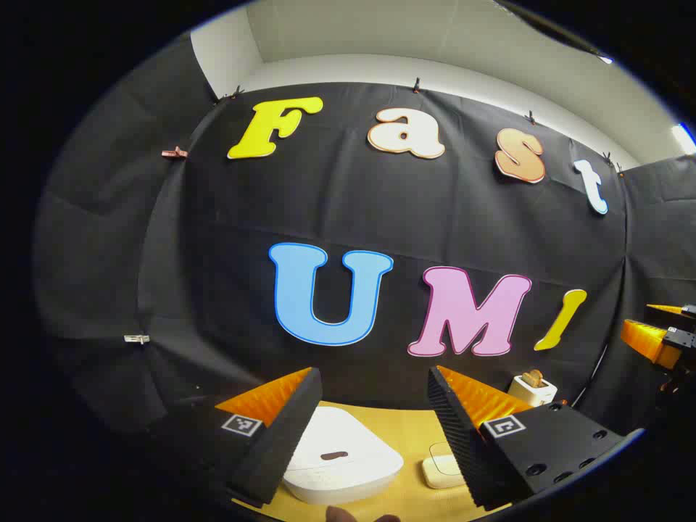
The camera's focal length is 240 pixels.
- How far off is the spot at (180,298) from whoever took this picture?
- 63.1 cm.
- From the spot at (402,135), how far is the toaster at (531,389)?
- 100.1 cm.
- depth of the tabletop at (414,442)
- 45.6 cm.
- Report the depth value at the toaster at (531,389).
- 44.2 cm.
